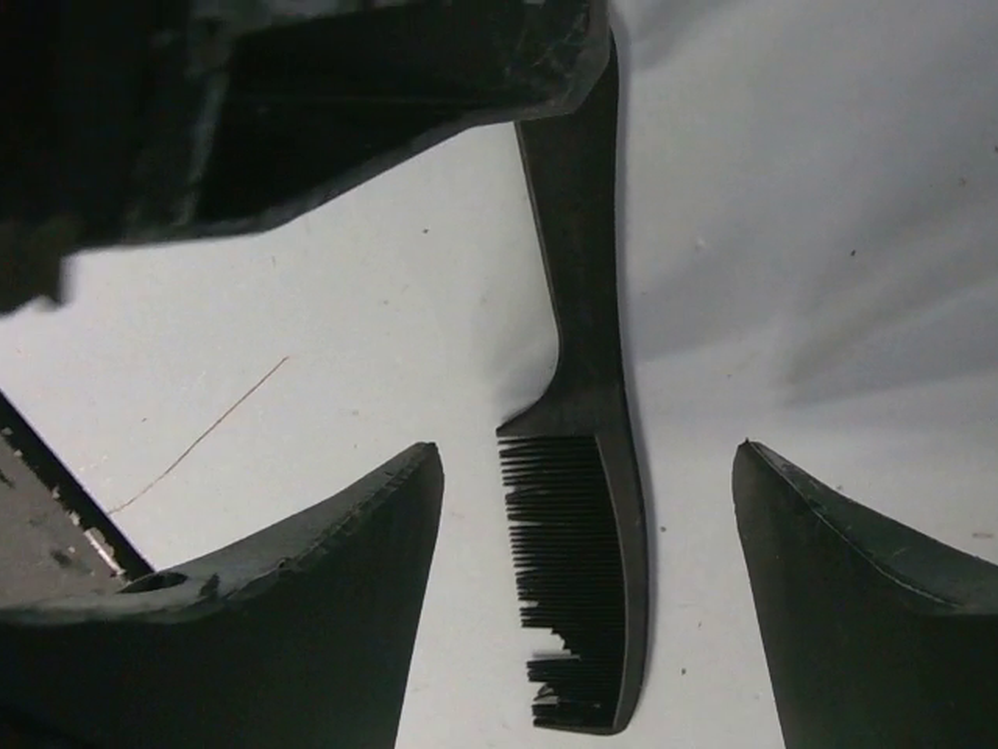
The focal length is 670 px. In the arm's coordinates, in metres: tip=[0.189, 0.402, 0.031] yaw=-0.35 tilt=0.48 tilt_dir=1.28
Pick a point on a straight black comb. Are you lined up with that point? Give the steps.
Straight black comb: at (566, 440)
Spot straight below the gripper: (588, 425)
Gap right in the image ≈ -0.006 m
Gap up in the image ≈ -0.005 m
Image right, in the arm's axes = (cos(yaw), sin(yaw)) = (cos(-0.35), sin(-0.35)) = (0.939, -0.343)
Image up, in the arm's axes = (-sin(yaw), cos(yaw)) = (0.343, 0.939)
Move = gap right × image right + gap up × image up = -0.006 × (0.939, -0.343) + (-0.005) × (0.343, 0.939) = (-0.007, -0.003) m
Goal = tip + move = (0.189, 0.402) + (-0.007, -0.003) = (0.182, 0.399) m
Distance to move = √((-0.007)² + (-0.003)²) = 0.008 m
Lined up (within 0.02 m)? 0.008 < 0.02, so yes
